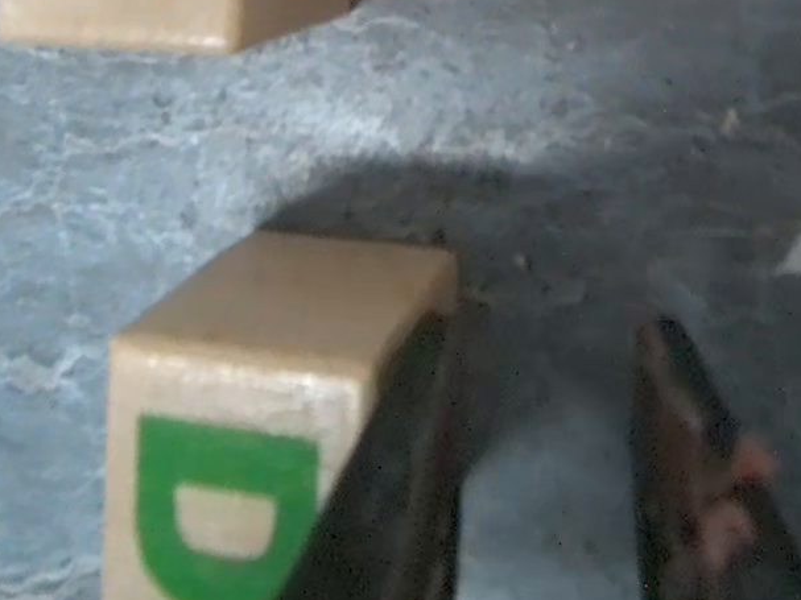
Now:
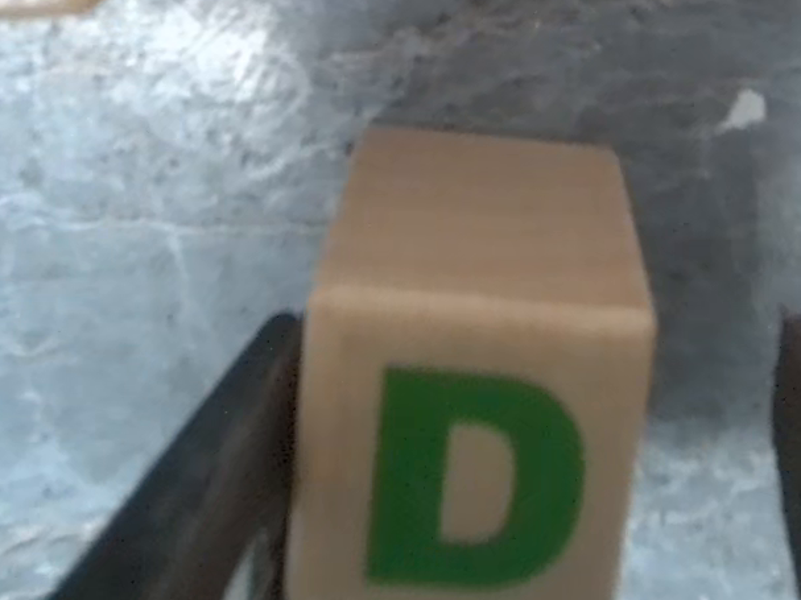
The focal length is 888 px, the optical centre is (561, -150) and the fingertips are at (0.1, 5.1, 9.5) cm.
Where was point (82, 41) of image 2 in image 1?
[241, 107]
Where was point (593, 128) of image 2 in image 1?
[654, 250]
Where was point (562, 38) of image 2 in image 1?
[630, 158]
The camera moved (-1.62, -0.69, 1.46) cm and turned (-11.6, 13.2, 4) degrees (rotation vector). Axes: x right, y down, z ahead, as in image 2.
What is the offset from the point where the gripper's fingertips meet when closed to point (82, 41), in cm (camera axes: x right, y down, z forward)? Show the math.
Match in image 1: (241, 107)
Lens distortion: small, but non-square pixels can throw off triangulation
Estimated depth ≈ 9.8 cm
Right of the camera = (x - centre x) · depth / focal length = (82 - 561) · 9.8 / 888 = -5.3 cm
Down from the camera = (y - centre y) · depth / focal length = (41 - (-150)) · 9.8 / 888 = 2.1 cm
From the fingertips = (right, down, depth) - fingertips = (-5.3, 2.1, 9.8) - (0.1, 5.1, 9.5) = (-5.4, -3.0, 0.3) cm
Between the fingers? no
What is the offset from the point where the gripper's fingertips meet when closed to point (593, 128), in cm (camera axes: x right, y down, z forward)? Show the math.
Match in image 1: (654, 250)
Lens distortion: small
Corrected for the turn = (654, 250) rotated by (11.6, -13.2, -4) degrees = (469, 49)
Parallax in x = 469 - 593 = -124 px
Pixels from centre = 469 - 561 = -92 px
Depth = (focal length · move right - pixels from centre · move ahead) / parallax = (888 · (-1.62) - (-92) · 1.46) / (-124) = (-1438.56 - (-134.32)) / (-124) = -1304.24 / (-124) = 10.5 cm
Right of the camera ≈ 0.4 cm
Down from the camera ≈ 3.1 cm
From the fingertips = (right, down, depth) - fingertips = (0.4, 3.1, 10.5) - (0.1, 5.1, 9.5) = (0.3, -2.0, 1.0) cm
Between the fingers? no
